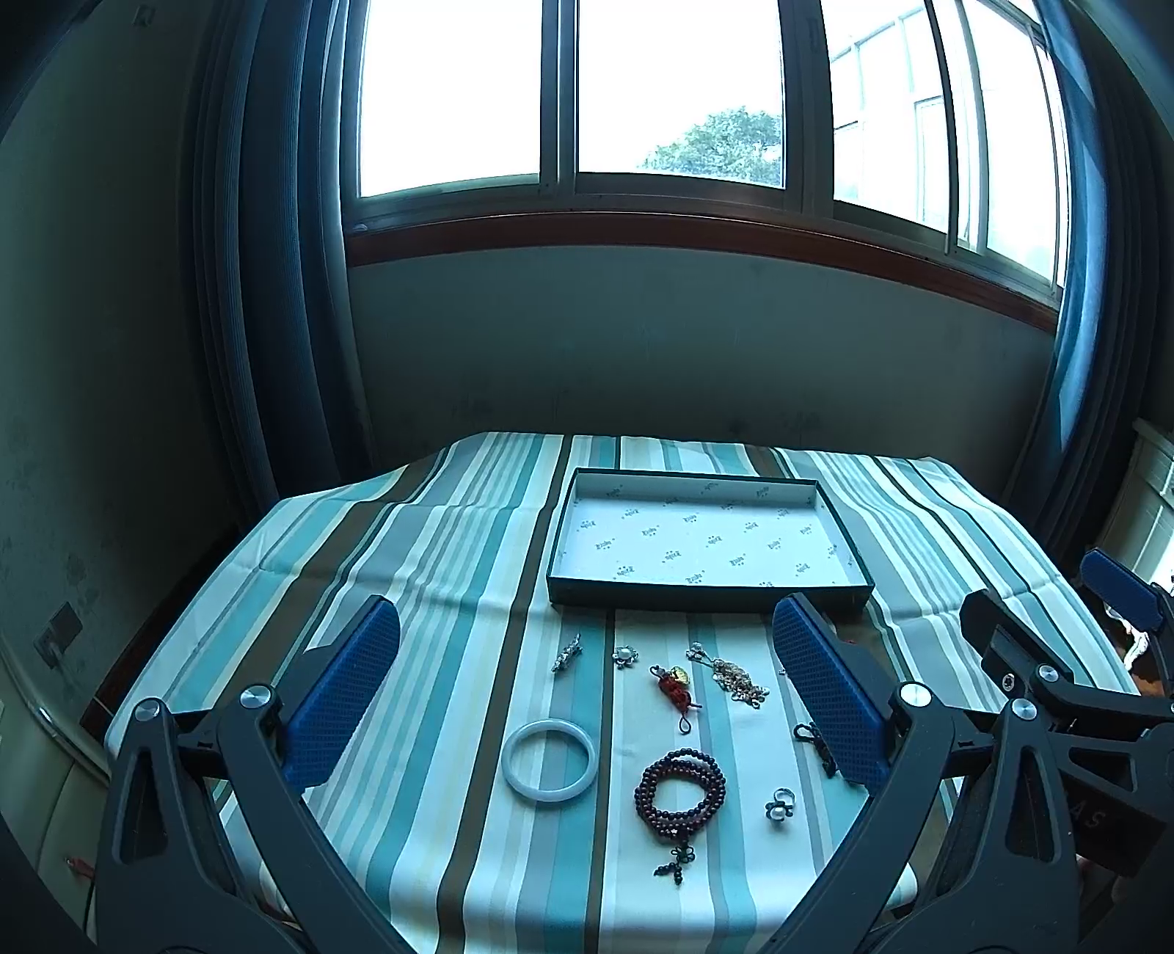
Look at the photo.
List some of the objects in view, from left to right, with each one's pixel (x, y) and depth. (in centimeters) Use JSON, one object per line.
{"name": "shallow rectangular box", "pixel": [624, 539], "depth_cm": 52.6}
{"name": "red pendant", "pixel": [673, 687], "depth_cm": 33.8}
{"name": "black cord bracelet", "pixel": [696, 766], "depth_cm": 27.5}
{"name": "silver brooch", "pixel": [733, 679], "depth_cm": 34.7}
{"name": "silver ring", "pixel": [783, 804], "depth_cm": 24.0}
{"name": "black cord bracelet", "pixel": [807, 733], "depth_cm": 29.3}

